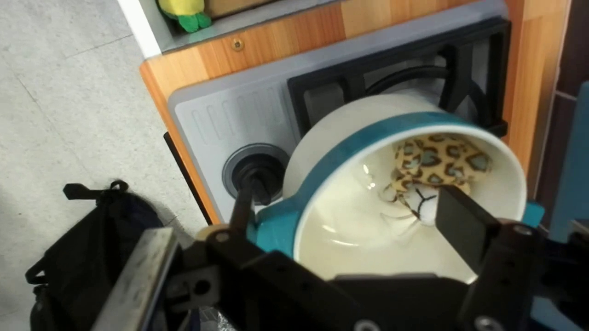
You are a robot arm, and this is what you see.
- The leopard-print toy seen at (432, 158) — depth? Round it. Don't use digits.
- nineteen centimetres
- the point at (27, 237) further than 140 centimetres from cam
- no
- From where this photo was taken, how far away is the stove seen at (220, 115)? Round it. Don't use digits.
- twenty centimetres
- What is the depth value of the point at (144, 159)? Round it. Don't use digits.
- seventy-seven centimetres
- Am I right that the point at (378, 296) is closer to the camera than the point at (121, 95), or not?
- yes
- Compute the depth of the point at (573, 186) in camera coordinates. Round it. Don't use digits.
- twenty-three centimetres
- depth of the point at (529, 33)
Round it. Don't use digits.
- twenty-three centimetres
